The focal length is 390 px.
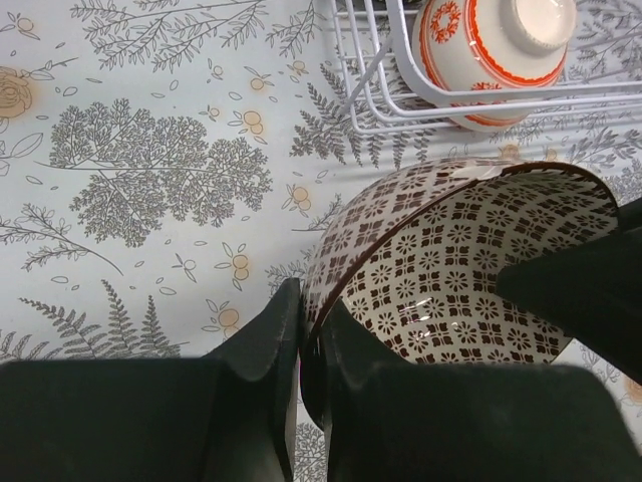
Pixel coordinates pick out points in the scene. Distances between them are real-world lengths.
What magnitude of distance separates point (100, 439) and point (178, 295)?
8.85 inches

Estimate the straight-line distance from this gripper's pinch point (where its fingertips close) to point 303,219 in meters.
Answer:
0.125

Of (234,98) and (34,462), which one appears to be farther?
(234,98)

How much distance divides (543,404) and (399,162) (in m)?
0.274

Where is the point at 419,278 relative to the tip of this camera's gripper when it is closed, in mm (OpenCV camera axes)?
(50, -3, 28)

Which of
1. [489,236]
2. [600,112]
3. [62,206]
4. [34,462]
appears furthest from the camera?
[600,112]

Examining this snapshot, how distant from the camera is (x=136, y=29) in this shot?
0.244 m

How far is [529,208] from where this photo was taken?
0.140 metres

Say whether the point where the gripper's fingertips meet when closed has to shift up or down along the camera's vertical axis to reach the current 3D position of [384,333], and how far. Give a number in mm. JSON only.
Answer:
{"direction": "down", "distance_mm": 21}

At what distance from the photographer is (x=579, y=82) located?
0.347 m

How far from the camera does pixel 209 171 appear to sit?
0.253m

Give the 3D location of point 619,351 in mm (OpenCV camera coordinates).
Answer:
(104, 36, 132)

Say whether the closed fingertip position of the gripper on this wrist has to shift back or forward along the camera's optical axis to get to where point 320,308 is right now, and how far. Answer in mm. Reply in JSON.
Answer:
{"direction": "back", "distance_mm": 46}

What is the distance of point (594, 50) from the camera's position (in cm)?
35.4

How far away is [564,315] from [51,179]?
0.875 ft

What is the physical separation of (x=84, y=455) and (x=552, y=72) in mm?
313

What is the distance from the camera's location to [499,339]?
0.551ft

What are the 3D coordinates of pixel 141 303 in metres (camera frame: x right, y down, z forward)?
(-0.104, 0.036, 0.238)

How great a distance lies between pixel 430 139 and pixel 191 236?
0.626 ft

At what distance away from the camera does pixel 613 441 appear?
30 mm

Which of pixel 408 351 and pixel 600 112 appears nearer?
pixel 408 351

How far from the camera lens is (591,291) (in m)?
0.131

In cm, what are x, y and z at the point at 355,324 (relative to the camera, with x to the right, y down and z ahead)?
(1.1, 2.0, 10.0)

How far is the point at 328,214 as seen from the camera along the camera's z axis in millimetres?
274

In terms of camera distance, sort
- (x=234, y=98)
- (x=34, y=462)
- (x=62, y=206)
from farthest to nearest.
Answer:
(x=234, y=98)
(x=62, y=206)
(x=34, y=462)

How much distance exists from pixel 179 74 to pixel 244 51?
46 millimetres

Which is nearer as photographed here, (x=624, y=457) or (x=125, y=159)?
(x=624, y=457)
